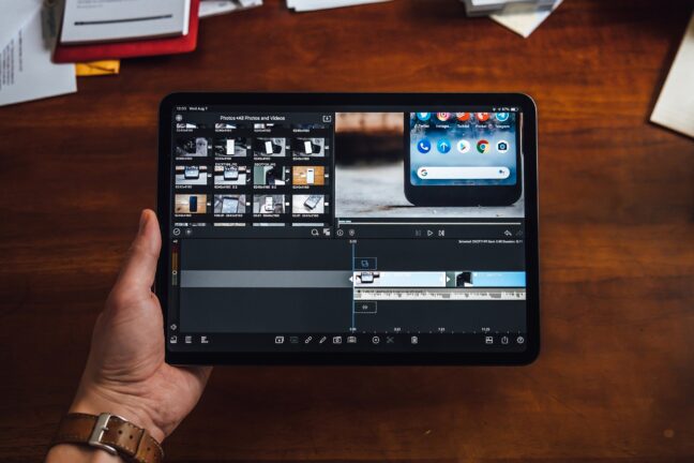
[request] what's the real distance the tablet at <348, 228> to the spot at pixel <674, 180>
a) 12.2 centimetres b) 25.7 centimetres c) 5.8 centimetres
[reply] b
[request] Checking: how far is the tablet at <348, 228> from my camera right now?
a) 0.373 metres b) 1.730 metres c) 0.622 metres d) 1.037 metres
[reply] c
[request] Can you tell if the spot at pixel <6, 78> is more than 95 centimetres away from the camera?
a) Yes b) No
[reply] b
